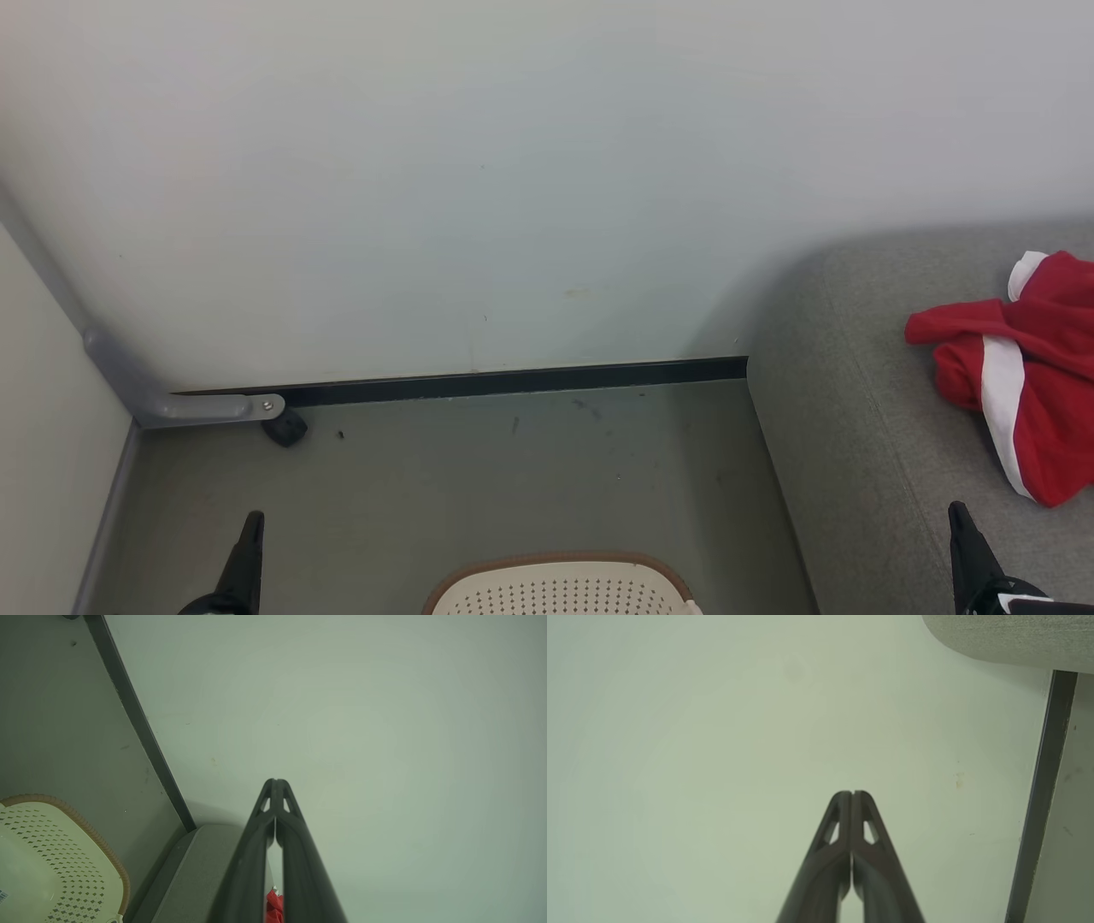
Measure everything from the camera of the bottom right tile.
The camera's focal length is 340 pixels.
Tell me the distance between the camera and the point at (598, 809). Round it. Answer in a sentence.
The point at (598, 809) is at a depth of 63 cm.

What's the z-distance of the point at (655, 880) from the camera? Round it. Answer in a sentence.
In this image, the depth of the point at (655, 880) is roughly 69 cm.

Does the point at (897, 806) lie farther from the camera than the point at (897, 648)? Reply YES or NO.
YES

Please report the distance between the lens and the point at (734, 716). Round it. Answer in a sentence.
The point at (734, 716) has a depth from the camera of 59 cm.

